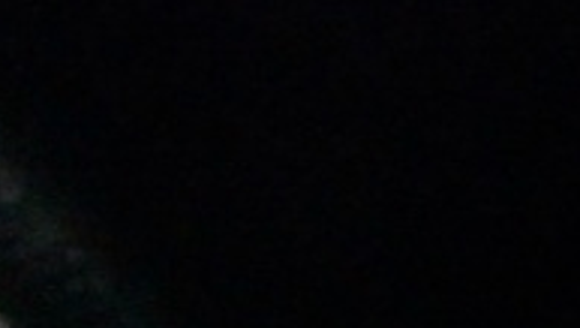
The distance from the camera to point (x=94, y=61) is 45 millimeters.
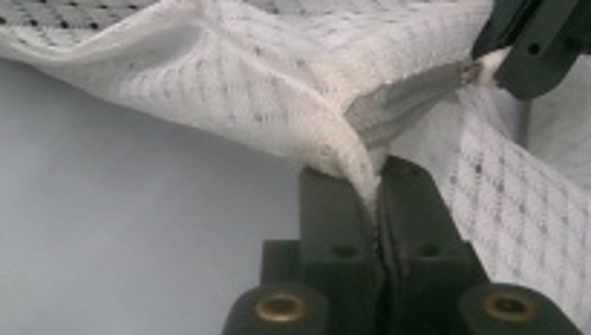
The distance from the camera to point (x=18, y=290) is 171 millimeters.
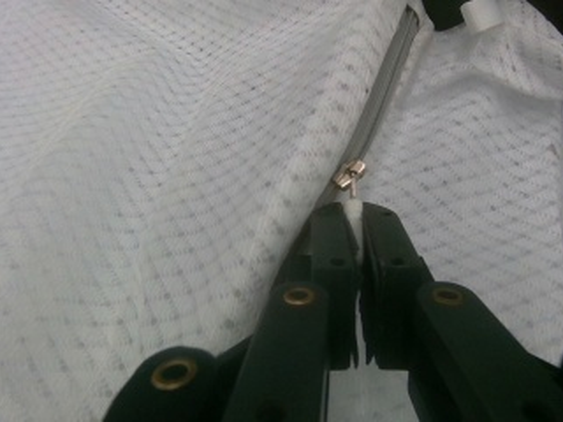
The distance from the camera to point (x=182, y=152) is 173 millimeters.
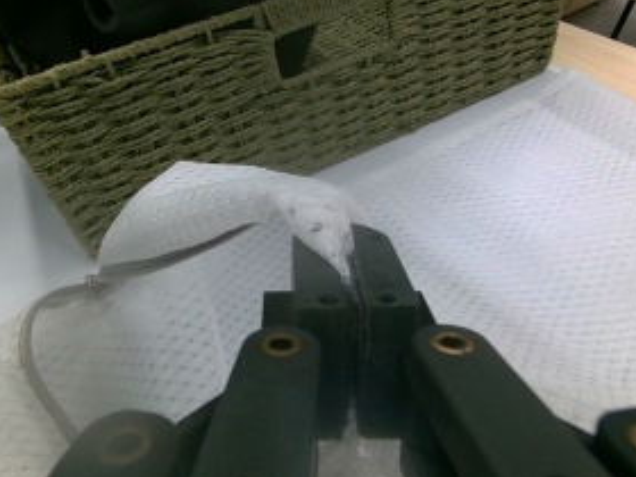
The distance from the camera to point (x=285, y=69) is 301 millimeters.
